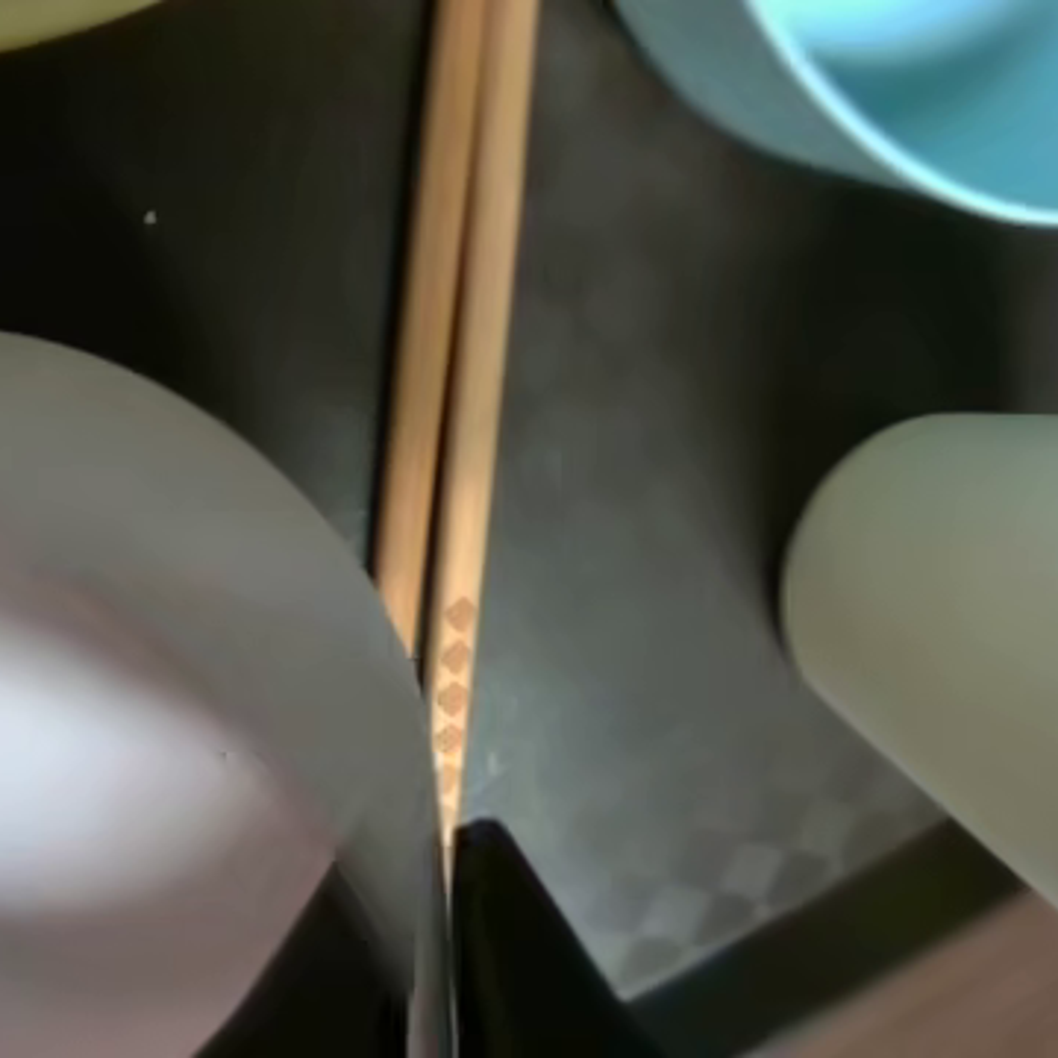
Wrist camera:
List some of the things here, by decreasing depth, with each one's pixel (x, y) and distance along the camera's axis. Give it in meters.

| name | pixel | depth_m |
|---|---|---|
| wooden chopstick | [495, 201] | 0.137 |
| wooden chopstick | [448, 136] | 0.134 |

